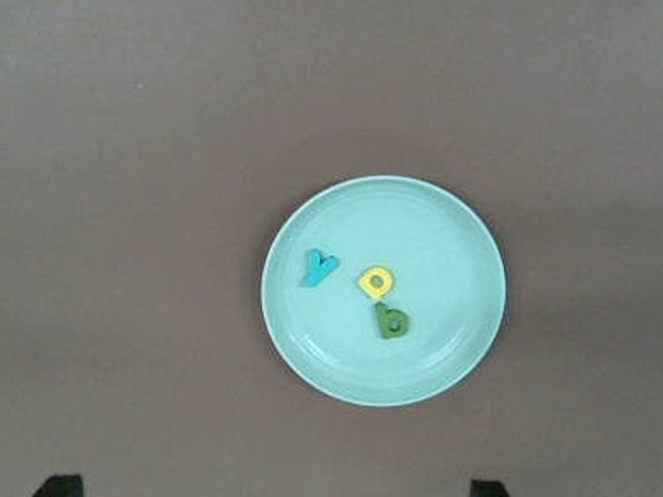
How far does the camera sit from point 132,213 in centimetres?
54.9

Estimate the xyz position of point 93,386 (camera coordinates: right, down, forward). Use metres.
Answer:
(-0.217, 0.126, 0.592)

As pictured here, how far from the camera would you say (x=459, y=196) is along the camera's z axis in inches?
21.17

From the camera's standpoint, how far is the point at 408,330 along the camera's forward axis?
56.6 cm

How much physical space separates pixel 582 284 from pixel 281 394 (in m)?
0.279

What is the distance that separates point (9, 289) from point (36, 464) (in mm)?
175

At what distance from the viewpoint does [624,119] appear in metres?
0.518

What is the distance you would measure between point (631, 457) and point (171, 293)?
0.441m

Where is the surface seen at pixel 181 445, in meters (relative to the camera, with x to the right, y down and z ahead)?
(-0.139, 0.184, 0.605)

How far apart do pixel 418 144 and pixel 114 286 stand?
0.286 meters

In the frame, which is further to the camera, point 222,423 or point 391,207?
point 222,423

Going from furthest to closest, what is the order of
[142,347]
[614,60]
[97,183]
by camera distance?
[142,347], [97,183], [614,60]

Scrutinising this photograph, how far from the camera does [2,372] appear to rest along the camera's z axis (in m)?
0.591

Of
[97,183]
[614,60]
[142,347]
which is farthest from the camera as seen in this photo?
[142,347]

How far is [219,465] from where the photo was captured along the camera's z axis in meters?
0.609

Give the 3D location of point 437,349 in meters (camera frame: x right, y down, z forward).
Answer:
(0.091, 0.087, 0.567)

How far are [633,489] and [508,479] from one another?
4.57 inches

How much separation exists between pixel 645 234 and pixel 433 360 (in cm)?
20.5

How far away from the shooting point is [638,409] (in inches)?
22.89

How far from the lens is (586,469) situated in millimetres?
598

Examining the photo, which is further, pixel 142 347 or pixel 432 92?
pixel 142 347

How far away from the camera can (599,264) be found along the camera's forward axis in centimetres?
54.9

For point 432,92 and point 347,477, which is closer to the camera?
point 432,92
